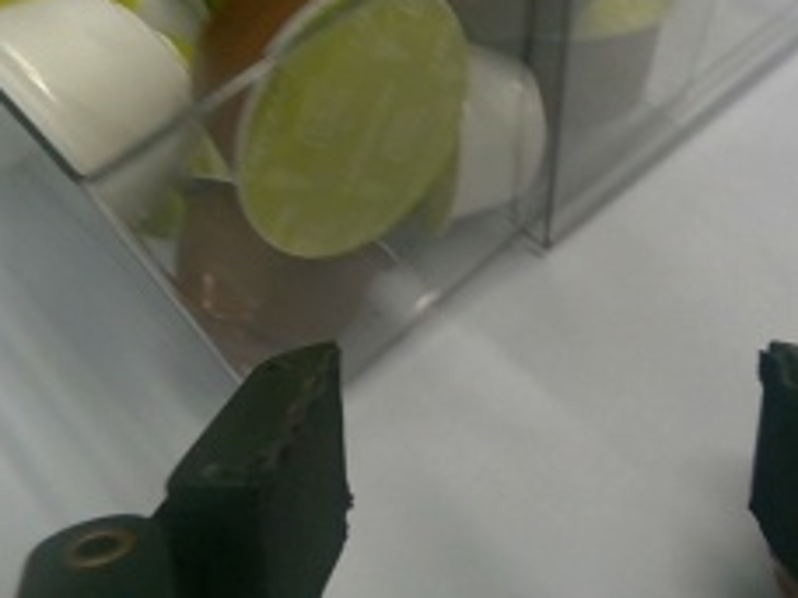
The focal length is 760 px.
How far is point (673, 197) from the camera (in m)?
0.228
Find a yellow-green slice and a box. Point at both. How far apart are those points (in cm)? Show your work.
Yellow-green slice: pixel (348, 127), depth: about 13.3 cm
Box: pixel (432, 99), depth: about 14.5 cm
Offset in the image plane: about 1.7 cm
Depth offset = 14.5 - 13.3 = 1.2 cm
Straight-line distance = sqrt(offset in the image plane^2 + depth offset^2) = sqrt(1.7^2 + 1.2^2) = 2.1 cm
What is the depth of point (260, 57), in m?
0.117
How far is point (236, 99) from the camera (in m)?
0.113
